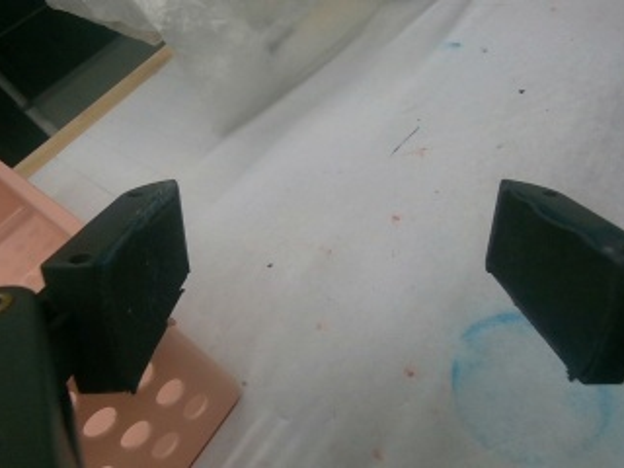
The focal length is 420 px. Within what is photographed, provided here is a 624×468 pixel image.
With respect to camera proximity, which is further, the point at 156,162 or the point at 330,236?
the point at 156,162

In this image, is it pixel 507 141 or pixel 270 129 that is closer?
pixel 507 141

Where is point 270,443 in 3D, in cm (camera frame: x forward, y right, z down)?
(15.2, -1.5, 7.6)

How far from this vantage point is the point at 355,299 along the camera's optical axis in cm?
17.6

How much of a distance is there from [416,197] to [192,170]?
15.3 centimetres

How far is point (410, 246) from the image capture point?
18.3 centimetres

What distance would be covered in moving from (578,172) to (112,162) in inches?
11.99

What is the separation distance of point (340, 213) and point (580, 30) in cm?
17.0

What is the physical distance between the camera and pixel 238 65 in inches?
10.92

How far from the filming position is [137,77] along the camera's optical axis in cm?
46.4

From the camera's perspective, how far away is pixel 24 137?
57.22 inches

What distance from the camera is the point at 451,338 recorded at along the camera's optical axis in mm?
153

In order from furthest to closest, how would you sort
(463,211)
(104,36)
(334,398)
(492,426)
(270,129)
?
(104,36), (270,129), (463,211), (334,398), (492,426)

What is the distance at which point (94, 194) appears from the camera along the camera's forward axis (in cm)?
30.4

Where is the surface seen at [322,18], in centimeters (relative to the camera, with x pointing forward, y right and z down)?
(30.2, 0.8, -15.4)

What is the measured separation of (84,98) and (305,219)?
1.631 metres

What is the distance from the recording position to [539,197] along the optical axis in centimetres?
9.3

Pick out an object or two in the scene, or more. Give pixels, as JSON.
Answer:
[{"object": "faint blue ring stain", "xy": [533, 385]}]
